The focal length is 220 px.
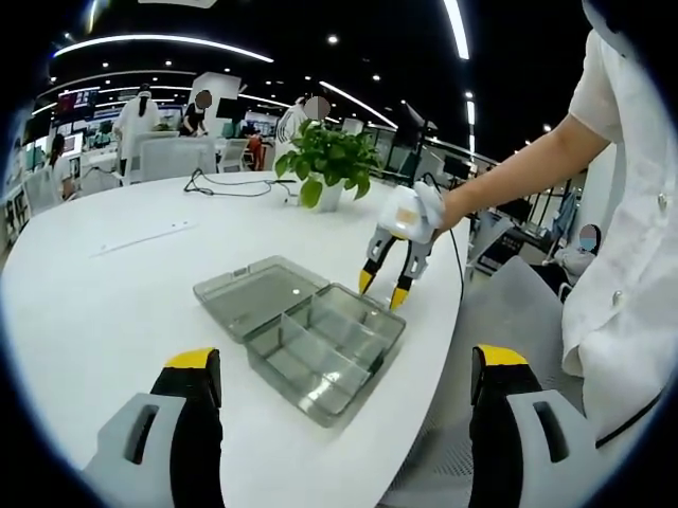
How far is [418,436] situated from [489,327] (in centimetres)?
20.3

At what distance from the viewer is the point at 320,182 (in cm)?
67.0

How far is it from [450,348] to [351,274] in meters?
0.234

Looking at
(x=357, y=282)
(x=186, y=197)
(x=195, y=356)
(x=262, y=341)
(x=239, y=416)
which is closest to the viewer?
(x=195, y=356)

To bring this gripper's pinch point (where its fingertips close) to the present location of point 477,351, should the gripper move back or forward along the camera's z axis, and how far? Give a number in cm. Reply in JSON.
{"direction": "back", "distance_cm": 2.3}

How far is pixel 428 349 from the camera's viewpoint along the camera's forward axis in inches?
11.52

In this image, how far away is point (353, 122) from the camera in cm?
494.8

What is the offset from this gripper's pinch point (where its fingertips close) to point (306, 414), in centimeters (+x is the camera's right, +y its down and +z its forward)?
(-4.0, 10.0, 5.9)

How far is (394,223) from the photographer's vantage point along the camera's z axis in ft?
0.867

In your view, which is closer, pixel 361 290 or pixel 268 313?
pixel 268 313

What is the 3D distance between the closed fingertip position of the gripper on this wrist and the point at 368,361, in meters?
0.161

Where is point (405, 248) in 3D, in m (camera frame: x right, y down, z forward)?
(0.179, -0.014, 0.638)

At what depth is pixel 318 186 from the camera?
672mm

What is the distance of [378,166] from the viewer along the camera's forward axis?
0.715 meters

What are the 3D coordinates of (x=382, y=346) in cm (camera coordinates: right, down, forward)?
(4.3, 10.3, 22.7)

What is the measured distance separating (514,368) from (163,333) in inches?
12.89

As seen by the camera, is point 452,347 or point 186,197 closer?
point 452,347

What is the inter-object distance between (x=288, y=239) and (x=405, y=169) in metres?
1.952

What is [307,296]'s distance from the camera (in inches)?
10.81

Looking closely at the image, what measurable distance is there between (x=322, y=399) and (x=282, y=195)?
2.530ft

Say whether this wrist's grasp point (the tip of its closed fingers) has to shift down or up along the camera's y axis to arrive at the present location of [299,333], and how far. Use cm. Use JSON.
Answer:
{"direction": "down", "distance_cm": 2.9}

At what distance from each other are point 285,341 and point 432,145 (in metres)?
5.812

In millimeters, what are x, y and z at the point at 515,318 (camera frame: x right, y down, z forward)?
(254, 97, 249)

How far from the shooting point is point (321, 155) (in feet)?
2.143

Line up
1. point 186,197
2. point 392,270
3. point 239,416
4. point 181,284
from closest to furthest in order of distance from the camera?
point 239,416 → point 181,284 → point 392,270 → point 186,197

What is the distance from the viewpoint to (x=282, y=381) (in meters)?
0.167

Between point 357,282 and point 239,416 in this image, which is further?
point 357,282
